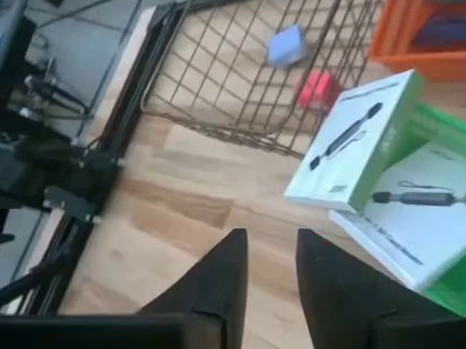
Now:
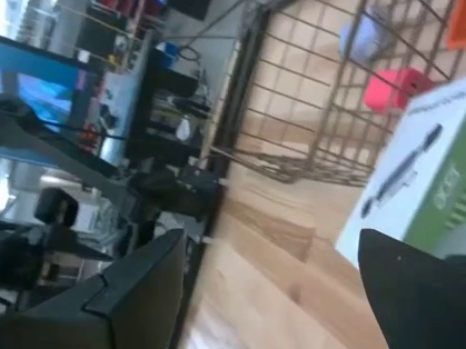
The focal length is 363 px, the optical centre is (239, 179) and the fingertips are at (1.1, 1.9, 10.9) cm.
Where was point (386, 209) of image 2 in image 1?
[338, 157]
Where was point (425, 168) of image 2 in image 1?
[372, 128]
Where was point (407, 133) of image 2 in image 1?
[344, 112]
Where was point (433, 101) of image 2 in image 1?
[365, 91]
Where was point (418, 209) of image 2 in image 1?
[372, 153]
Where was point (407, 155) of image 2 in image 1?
[352, 123]
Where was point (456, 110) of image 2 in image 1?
[391, 93]
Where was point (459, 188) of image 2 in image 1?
[396, 142]
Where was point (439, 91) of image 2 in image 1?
[370, 85]
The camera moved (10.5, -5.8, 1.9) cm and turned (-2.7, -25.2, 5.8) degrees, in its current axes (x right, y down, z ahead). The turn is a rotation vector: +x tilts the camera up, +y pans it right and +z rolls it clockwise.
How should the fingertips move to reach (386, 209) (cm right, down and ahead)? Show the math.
Match in image 1: (338, 157)
Lens distortion: small
With the camera's turn undone = (338, 157) rotated by (2.7, 25.2, -5.8) degrees = (545, 109)
Shift in x = 545 - 386 = 159 px
Pixels from centre = 545 - 239 = 306 px
Depth = (focal length × move right - pixels from centre × move ahead) / shift = (363 × 10.5 - 306 × 1.9) / 159 = (3811.5 - 581.4) / 159 = 3230.1 / 159 = 20.3 cm
Right of the camera = (x - centre x) × depth / focal length = (386 - 239) × 20.3 / 363 = 8.2 cm
Down from the camera = (y - centre y) × depth / focal length = (209 - 179) × 20.3 / 363 = 1.7 cm
From the fingertips = (right, down, depth) - fingertips = (8.2, 1.7, 20.3) - (1.1, 1.9, 10.9) = (7.1, -0.2, 9.4) cm
Between the fingers? no
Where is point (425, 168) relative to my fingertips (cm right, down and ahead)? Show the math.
Match in image 1: (372, 128)
Lens distortion: small
With the camera's turn undone = (372, 128) rotated by (2.7, 25.2, -5.8) degrees = (599, 62)
Shift in x = 599 - 425 = 174 px
Pixels from centre = 599 - 239 = 360 px
Depth = (focal length × move right - pixels from centre × move ahead) / shift = (363 × 10.5 - 360 × 1.9) / 174 = (3811.5 - 684) / 174 = 3127.5 / 174 = 18.0 cm
Right of the camera = (x - centre x) × depth / focal length = (425 - 239) × 18.0 / 363 = 9.2 cm
Down from the camera = (y - centre y) × depth / focal length = (168 - 179) × 18.0 / 363 = -0.5 cm
From the fingertips = (right, down, depth) - fingertips = (9.2, -0.5, 18.0) - (1.1, 1.9, 10.9) = (8.1, -2.4, 7.1) cm
Between the fingers? no
